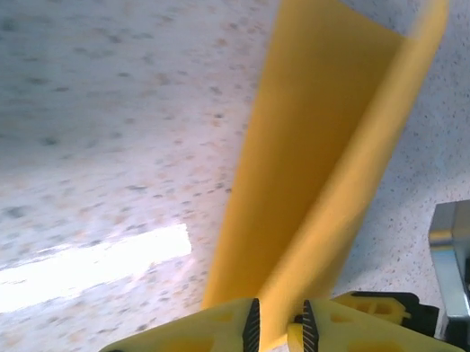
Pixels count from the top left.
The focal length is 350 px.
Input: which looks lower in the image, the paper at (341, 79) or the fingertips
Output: the fingertips
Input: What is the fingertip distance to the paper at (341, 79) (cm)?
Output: 13.6 centimetres
